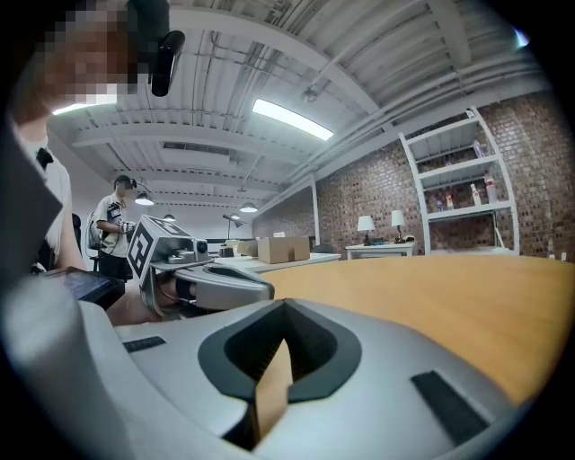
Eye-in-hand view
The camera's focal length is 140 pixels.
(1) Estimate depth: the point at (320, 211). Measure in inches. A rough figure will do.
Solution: Approximately 118 inches.
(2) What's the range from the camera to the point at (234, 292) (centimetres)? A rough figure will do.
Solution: Looks like 12 centimetres.
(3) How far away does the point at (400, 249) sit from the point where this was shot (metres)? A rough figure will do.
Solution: Roughly 1.10 metres.
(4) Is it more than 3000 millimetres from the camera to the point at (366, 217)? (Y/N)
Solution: N
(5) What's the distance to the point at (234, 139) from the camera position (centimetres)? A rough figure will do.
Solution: Approximately 208 centimetres.
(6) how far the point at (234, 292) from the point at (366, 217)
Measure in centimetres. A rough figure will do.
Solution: About 164 centimetres apart.
